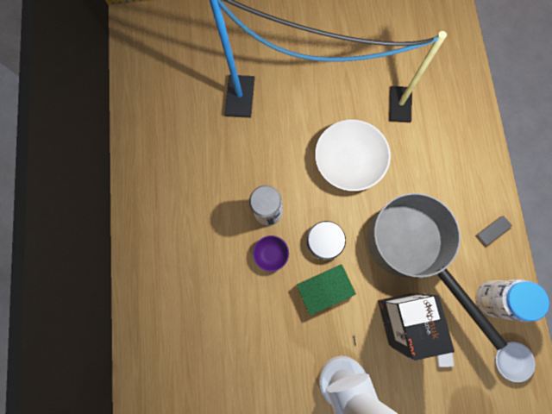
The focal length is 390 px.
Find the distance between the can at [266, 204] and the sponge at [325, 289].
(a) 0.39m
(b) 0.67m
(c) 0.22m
c
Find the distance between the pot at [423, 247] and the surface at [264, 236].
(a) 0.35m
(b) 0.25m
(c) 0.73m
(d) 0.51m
a
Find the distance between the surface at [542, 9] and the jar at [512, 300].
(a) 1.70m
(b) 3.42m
a
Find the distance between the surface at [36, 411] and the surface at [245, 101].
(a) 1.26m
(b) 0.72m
b
